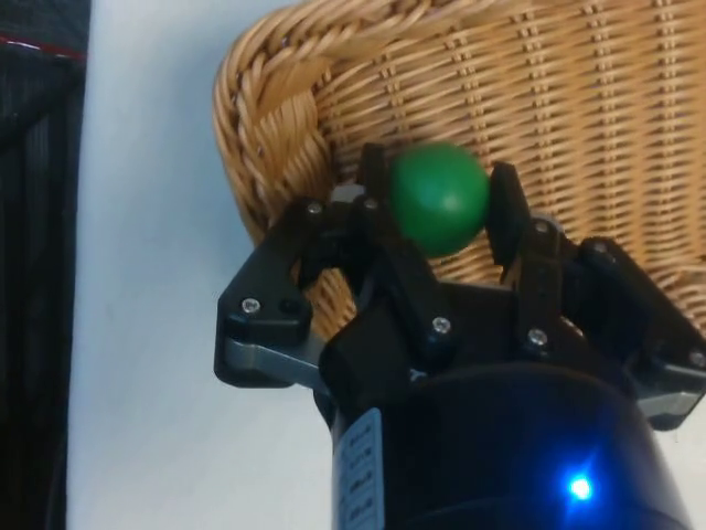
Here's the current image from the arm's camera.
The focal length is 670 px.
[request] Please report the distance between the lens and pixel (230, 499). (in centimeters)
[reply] 40.5 cm
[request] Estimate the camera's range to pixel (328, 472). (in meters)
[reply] 0.396 m
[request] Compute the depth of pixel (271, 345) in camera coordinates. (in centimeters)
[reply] 15.6 cm
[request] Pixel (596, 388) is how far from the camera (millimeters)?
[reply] 121 mm
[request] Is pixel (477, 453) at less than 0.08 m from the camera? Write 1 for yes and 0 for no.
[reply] 0
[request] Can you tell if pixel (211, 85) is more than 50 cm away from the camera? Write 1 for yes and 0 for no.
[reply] 0
